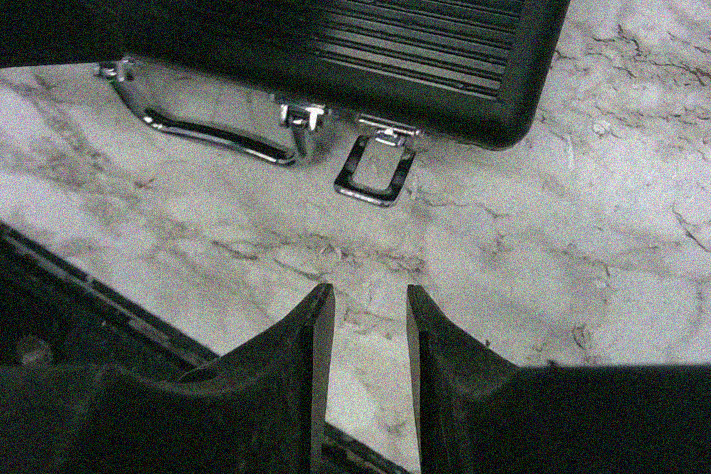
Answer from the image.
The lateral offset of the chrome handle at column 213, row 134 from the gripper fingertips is 88 mm to the left.
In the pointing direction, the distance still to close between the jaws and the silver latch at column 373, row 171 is 88 mm.
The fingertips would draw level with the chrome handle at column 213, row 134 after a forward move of 110 mm.
